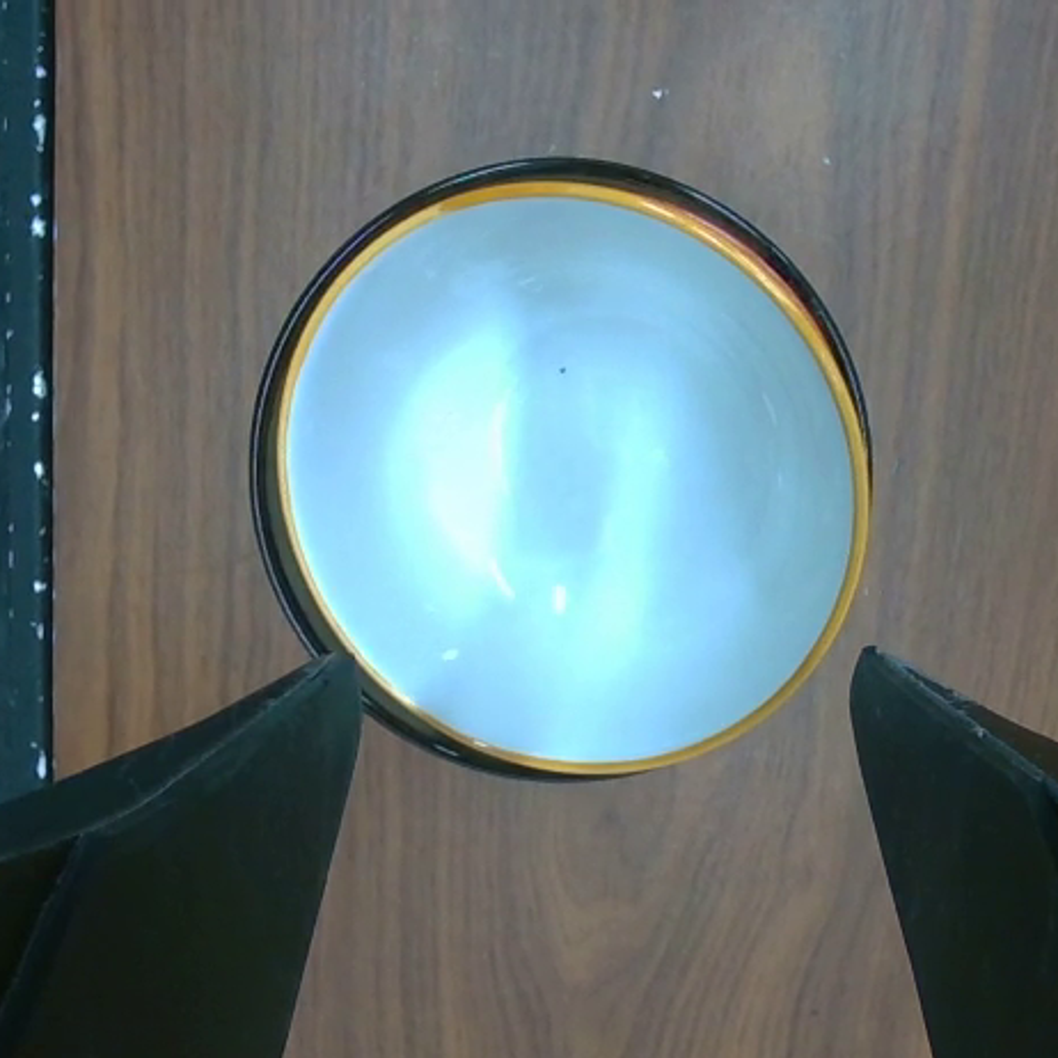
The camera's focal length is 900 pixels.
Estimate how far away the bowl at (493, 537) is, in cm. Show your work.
Actual size: about 11.9 cm
Opposite edges: (255, 468), (869, 468)
Size in pixels = 869 - 255 = 614 px
Distance = focal length * actual size / size in pixels = 900 * 11.9 / 614 = 17.4 cm
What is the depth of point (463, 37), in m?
0.227
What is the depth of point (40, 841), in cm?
7.2
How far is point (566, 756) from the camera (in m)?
0.183
